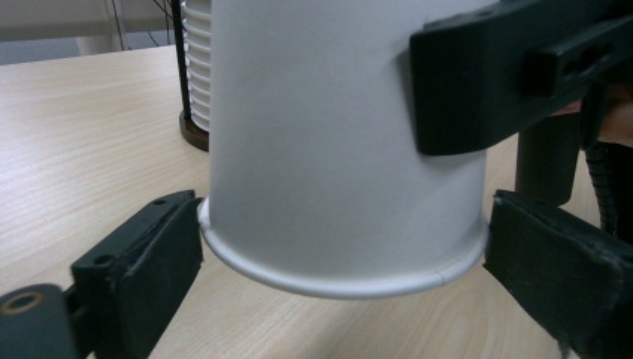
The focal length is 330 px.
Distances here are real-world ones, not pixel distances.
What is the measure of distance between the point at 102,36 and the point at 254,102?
6.222ft

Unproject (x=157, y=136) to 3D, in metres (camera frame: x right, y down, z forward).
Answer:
(-0.148, -0.040, 0.300)

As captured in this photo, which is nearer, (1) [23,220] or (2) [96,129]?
(1) [23,220]

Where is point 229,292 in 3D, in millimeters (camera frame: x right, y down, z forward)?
(-49, 63, 183)

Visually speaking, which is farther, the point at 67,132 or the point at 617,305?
the point at 67,132

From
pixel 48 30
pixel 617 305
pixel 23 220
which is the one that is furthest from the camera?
pixel 48 30

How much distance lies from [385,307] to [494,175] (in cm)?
21.1

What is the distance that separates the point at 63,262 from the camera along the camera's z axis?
0.182 metres

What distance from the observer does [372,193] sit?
6.8 cm

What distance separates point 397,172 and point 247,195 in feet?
0.105

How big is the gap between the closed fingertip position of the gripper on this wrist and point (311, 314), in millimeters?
95

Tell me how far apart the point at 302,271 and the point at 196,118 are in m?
0.259

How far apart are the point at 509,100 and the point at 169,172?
0.252m

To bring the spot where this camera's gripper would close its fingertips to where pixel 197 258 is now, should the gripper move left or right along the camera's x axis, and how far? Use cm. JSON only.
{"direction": "left", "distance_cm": 4.0}

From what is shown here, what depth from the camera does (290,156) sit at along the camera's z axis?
6.1cm

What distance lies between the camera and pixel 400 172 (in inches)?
2.64

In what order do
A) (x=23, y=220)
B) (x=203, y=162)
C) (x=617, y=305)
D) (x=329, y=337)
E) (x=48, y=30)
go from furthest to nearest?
1. (x=48, y=30)
2. (x=203, y=162)
3. (x=23, y=220)
4. (x=329, y=337)
5. (x=617, y=305)

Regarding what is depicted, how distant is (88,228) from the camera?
0.205m

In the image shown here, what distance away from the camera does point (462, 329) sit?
185 millimetres

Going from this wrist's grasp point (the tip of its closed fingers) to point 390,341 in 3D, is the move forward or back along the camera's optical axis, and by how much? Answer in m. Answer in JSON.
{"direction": "forward", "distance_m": 0.060}

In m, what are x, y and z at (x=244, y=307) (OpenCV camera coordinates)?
(-0.039, 0.070, 0.177)

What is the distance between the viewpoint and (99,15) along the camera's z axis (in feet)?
4.744

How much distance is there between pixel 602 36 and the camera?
62 millimetres

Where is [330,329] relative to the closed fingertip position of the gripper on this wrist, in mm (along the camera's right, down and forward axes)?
(-2, 73, 60)

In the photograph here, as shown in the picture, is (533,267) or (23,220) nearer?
(533,267)

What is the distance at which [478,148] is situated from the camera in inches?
2.43

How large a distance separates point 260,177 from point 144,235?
0.086 feet
